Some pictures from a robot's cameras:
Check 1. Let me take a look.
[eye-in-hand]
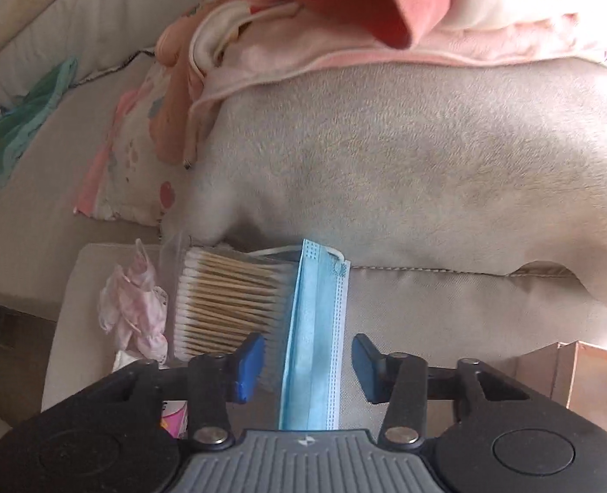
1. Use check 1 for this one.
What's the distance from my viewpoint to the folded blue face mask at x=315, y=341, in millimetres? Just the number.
163
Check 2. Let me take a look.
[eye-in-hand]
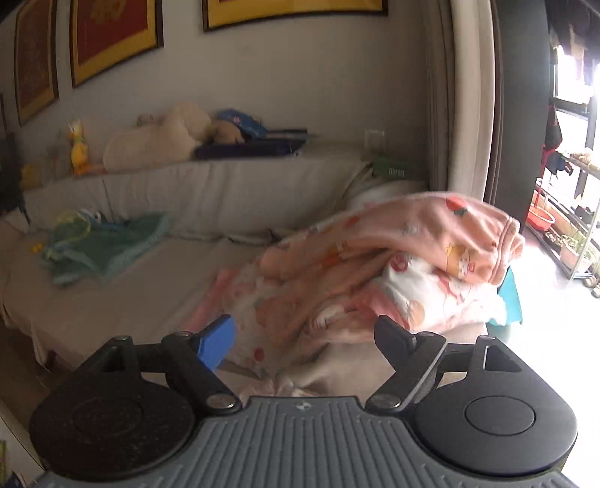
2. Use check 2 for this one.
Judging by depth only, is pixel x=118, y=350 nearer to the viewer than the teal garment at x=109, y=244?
Yep
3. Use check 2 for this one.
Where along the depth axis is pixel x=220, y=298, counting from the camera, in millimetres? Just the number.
682
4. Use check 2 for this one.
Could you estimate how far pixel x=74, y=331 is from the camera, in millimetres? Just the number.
618
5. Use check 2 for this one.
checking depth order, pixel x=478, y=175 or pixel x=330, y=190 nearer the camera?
pixel x=478, y=175
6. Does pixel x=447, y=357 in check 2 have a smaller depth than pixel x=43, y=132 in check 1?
Yep
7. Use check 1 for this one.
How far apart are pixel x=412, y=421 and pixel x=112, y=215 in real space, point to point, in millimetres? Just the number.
422
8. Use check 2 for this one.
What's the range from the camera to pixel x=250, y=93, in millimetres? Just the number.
952
